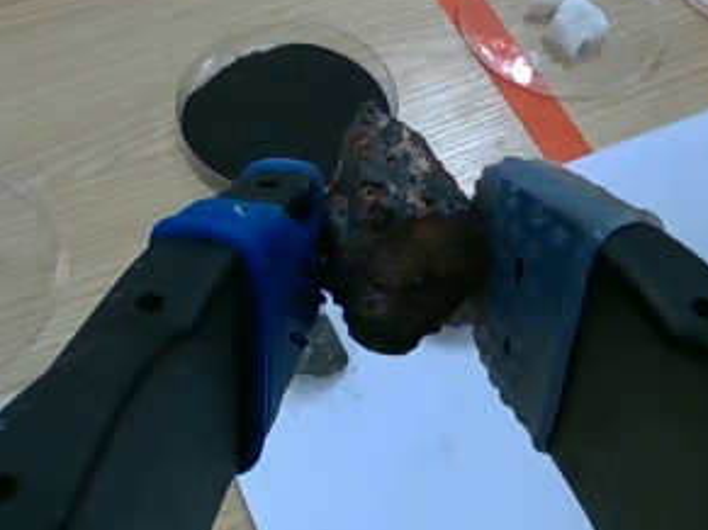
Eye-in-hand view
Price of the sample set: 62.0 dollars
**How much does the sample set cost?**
The sample set costs 62.0 dollars.

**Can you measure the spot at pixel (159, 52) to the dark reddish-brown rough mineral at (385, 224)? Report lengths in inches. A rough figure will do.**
11 in

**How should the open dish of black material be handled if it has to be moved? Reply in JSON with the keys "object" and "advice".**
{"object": "open dish of black material", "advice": "Hold it by the rim, keep it level and move it slowly so nothing spills."}

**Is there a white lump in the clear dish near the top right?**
Yes, a whitish lump sits in that dish.

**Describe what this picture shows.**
A gripper with blue-padded fingers holds a rough, dark rock above a wooden-looking table with a white sheet, clear dishes and other pieces of rock on it.

